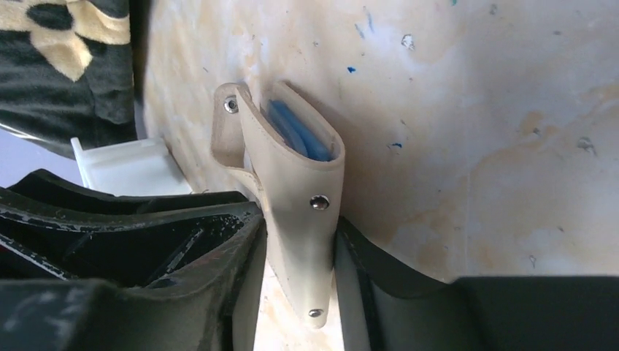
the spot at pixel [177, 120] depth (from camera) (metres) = 0.290
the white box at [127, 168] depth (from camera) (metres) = 0.296
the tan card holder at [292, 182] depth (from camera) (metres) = 0.121
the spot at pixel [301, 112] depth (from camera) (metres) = 0.143
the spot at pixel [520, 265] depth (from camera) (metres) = 0.094
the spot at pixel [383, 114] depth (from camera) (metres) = 0.117
